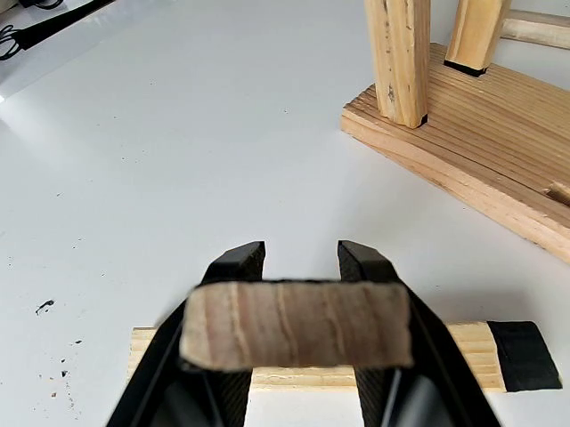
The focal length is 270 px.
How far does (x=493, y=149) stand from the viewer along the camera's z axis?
206 mm

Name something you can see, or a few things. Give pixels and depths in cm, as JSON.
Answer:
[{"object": "short crossbar", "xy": [297, 324], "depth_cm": 5.6}]

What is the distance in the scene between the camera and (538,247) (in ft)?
0.600

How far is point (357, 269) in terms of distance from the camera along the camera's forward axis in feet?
0.252

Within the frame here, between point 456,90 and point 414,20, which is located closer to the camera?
point 414,20

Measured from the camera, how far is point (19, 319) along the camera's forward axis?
207 mm

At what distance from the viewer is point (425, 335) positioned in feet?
0.197

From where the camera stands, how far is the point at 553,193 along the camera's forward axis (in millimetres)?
181

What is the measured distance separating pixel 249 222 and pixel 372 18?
0.166 metres

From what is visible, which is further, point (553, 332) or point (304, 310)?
point (553, 332)

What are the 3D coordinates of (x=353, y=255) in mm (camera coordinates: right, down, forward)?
(19, 8, 85)

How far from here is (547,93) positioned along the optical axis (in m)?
0.230

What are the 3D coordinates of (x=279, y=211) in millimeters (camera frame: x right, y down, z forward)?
(-11, -17, 227)

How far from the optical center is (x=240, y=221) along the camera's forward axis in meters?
0.228

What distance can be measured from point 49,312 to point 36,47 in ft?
1.800

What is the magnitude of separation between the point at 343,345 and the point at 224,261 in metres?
0.040

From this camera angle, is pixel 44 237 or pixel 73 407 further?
pixel 44 237
